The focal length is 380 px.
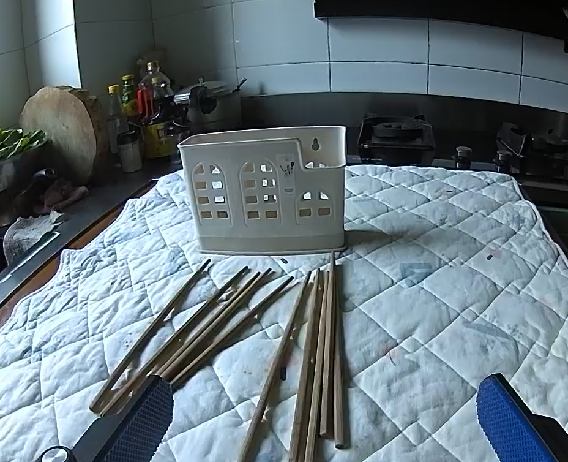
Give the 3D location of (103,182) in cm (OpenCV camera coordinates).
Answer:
(-48.9, -13.9, 93.6)

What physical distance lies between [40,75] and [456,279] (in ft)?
4.18

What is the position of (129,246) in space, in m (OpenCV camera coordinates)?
(-0.232, 0.018, 0.533)

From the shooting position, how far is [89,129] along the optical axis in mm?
817

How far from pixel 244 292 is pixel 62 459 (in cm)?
32.6

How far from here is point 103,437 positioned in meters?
0.07

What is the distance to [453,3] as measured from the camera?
0.92 metres

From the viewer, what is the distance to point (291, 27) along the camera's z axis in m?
1.15

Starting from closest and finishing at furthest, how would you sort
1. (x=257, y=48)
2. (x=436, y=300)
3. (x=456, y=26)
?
(x=436, y=300), (x=456, y=26), (x=257, y=48)

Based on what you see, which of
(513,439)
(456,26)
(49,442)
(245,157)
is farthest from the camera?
(456,26)

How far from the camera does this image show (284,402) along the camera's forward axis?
26.4cm

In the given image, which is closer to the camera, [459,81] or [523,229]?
[523,229]

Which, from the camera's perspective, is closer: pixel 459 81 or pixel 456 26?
pixel 456 26

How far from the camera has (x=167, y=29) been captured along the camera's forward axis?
1.24 metres

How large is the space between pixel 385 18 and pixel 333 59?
0.745 feet

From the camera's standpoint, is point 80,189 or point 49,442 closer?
point 49,442

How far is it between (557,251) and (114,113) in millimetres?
1130

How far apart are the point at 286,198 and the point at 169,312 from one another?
0.18m

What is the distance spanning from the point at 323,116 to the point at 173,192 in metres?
0.70

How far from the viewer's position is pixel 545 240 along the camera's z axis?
1.403 feet

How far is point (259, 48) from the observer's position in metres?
1.21

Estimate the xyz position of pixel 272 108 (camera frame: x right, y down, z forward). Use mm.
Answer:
(-47, -427, 1266)

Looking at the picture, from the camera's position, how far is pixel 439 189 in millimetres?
613
